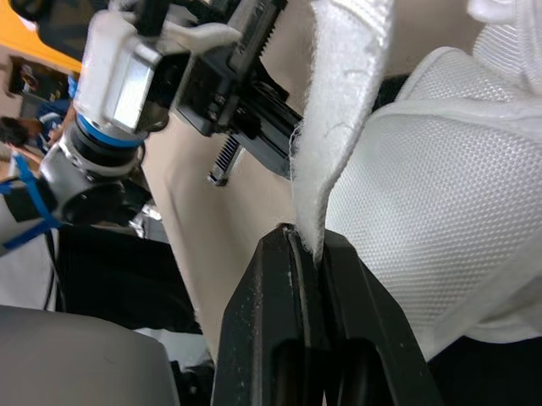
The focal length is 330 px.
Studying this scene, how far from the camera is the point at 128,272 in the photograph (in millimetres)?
850

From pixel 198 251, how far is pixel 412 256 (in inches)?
8.55

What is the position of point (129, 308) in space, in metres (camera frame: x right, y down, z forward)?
(-0.374, 0.272, 0.857)

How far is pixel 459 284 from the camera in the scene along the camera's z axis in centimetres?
11.5

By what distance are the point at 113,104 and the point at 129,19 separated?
0.036 meters

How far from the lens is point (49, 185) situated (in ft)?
0.999

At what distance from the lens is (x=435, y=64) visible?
5.75 inches

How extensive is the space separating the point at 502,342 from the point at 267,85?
163 mm

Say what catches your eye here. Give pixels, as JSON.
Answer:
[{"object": "white strap", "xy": [339, 109]}]

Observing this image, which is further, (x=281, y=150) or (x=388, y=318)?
(x=281, y=150)

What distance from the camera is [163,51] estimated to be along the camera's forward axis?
138mm

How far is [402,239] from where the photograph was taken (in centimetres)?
13.4

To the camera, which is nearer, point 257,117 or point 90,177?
point 257,117

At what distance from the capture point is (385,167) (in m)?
0.150

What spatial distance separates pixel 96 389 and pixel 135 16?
263 mm

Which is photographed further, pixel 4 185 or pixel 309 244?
pixel 4 185

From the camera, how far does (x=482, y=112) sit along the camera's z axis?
0.122 m

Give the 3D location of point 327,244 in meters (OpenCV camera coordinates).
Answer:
(0.012, 0.009, 0.072)
